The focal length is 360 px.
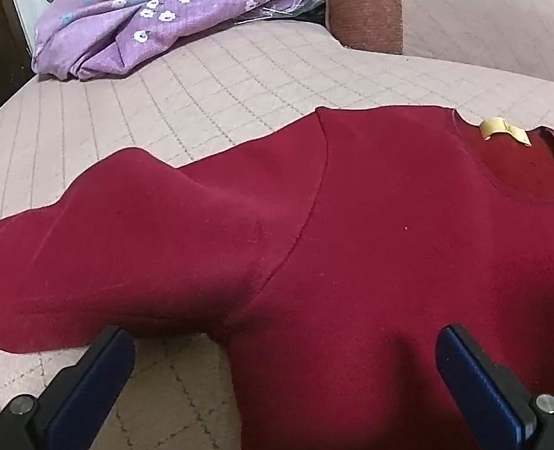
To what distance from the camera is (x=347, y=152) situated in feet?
0.70

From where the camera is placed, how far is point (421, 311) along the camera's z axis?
13.9 cm

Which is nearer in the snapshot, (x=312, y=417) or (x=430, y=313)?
(x=312, y=417)

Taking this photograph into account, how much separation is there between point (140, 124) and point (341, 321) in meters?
0.26

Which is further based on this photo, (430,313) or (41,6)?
(41,6)

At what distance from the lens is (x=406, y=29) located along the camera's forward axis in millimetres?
397

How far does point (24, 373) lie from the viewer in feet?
0.46

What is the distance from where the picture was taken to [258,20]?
1.480ft

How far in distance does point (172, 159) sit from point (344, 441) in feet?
0.71

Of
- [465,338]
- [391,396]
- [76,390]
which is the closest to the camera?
[76,390]

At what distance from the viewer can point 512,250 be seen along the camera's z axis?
16.4 centimetres

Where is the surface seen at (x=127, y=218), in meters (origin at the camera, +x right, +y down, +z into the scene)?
(-0.077, -0.003, 0.173)

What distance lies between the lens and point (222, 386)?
0.14 metres

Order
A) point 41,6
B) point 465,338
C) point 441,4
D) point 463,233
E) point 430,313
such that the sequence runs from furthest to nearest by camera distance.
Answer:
point 41,6 → point 441,4 → point 463,233 → point 430,313 → point 465,338

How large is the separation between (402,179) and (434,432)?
13.8 centimetres

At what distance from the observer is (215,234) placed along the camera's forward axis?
163 mm

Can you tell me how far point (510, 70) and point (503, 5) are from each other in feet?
0.31

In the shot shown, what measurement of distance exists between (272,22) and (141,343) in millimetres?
455

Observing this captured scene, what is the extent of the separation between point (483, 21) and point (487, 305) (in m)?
0.41

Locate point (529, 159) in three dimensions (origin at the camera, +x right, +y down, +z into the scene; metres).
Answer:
(0.191, -0.050, 0.219)

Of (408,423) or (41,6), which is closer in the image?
(408,423)

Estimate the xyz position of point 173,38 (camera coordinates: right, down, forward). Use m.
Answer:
(-0.128, -0.230, 0.387)

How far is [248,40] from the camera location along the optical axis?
0.40m
